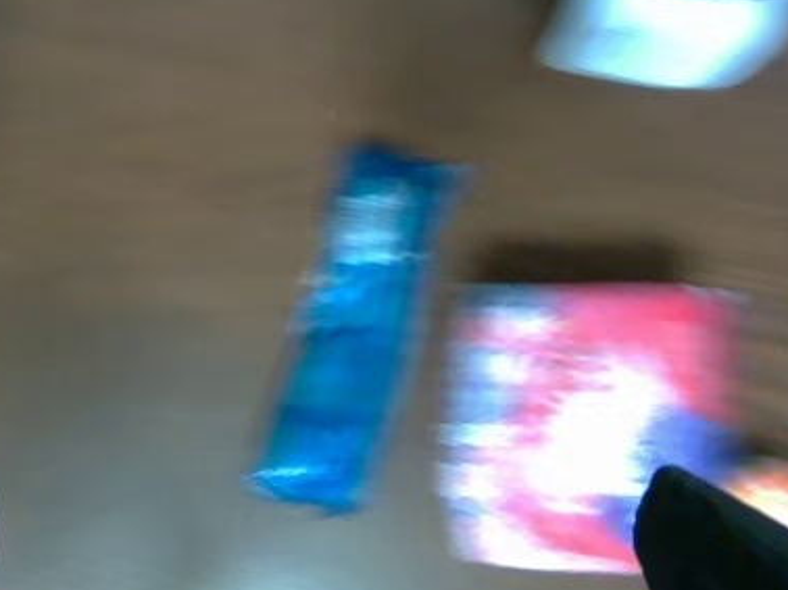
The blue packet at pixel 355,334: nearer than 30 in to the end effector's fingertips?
Yes
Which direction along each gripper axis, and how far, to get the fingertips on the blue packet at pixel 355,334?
0.9 in to the right, 4.7 in down and 9.2 in forward
